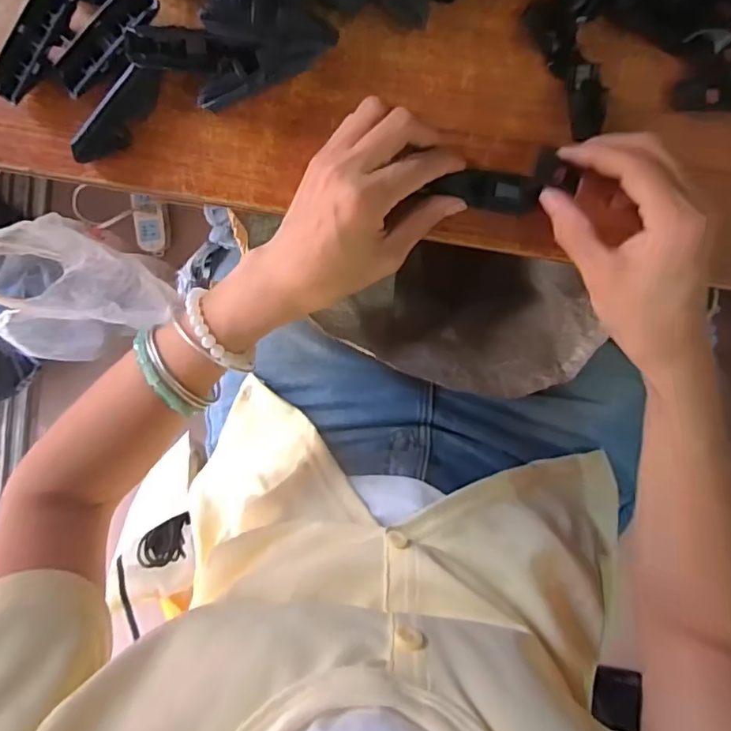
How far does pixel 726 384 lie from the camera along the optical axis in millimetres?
1163

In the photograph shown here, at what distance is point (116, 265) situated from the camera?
0.693 m

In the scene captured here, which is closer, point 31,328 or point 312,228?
point 312,228

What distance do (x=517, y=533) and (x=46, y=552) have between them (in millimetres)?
287

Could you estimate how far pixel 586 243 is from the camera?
27.1 centimetres

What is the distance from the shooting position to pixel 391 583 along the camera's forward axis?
32.4 cm

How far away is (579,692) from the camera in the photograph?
34.3 centimetres

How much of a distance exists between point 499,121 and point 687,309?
0.143m

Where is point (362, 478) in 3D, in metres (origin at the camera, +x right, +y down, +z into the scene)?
(-0.002, 0.073, 0.377)

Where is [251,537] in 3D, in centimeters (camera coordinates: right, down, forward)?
(-7.7, 11.2, 38.3)

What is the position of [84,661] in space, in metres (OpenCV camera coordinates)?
(-0.130, 0.134, 0.270)

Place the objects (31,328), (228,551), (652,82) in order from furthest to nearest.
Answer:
(31,328) > (228,551) > (652,82)

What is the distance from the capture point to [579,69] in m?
0.281

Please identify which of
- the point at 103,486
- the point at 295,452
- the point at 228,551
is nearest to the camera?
the point at 103,486

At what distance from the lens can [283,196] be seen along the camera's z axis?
31.1cm

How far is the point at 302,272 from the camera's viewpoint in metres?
0.280

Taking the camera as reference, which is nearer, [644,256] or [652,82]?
[644,256]

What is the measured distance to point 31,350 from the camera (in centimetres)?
77.4

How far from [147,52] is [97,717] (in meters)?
0.312

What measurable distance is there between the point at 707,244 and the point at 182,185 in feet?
0.942

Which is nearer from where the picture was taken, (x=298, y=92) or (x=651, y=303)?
(x=651, y=303)

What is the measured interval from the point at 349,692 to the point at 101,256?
61.6 cm

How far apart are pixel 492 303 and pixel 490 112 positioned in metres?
0.241
